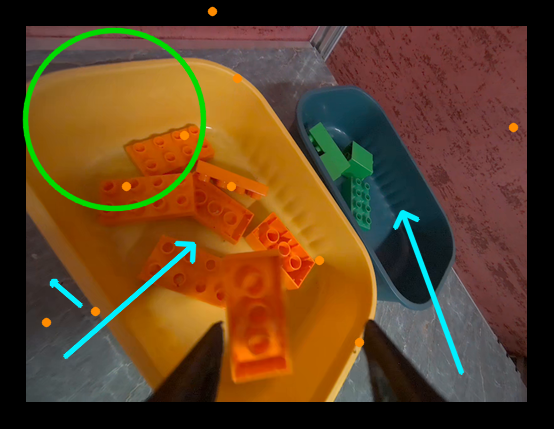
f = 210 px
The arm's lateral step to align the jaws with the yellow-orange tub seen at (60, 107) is 135 millimeters left.
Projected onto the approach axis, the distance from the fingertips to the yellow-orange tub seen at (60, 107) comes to 77 millimeters.
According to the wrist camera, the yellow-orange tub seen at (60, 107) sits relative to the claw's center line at 83 millimeters up.
